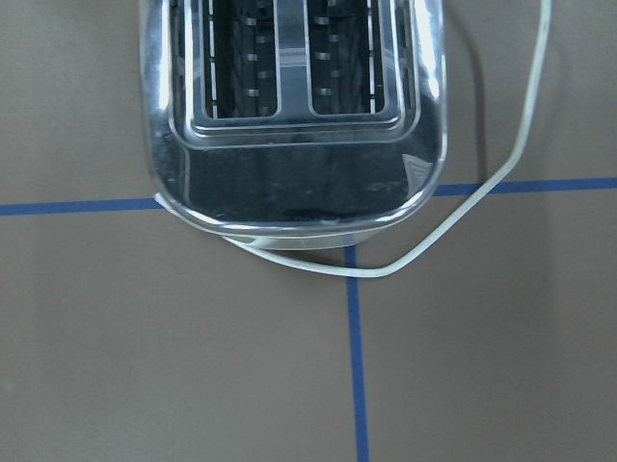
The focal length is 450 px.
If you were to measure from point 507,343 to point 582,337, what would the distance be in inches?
2.58

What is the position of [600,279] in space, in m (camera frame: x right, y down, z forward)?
(0.255, 0.041, 0.391)

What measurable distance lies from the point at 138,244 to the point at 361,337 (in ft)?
0.699

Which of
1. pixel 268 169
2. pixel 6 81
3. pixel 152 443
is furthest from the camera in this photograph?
pixel 6 81

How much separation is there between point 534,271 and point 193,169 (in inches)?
12.42

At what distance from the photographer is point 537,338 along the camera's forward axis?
387mm

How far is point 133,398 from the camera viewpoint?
38.8 cm

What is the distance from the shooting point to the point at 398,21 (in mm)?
228

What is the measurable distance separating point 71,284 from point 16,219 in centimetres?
7.8

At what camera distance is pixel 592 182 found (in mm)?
398

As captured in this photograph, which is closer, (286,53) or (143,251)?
(286,53)

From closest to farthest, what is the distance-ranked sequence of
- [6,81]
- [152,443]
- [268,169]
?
[268,169]
[152,443]
[6,81]

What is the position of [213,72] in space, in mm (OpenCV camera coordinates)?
(-52, -88, 244)

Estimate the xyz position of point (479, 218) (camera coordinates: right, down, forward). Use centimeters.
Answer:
(15.1, -1.2, 39.6)

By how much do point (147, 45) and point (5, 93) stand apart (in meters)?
0.274

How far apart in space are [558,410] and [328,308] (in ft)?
0.706

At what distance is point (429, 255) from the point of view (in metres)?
0.394

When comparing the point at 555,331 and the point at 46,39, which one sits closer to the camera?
the point at 555,331

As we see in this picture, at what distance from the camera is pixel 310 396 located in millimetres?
386

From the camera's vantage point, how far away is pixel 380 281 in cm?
39.3

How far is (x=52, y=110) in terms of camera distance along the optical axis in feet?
1.343

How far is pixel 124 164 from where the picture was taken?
405 mm

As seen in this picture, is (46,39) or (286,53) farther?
(46,39)
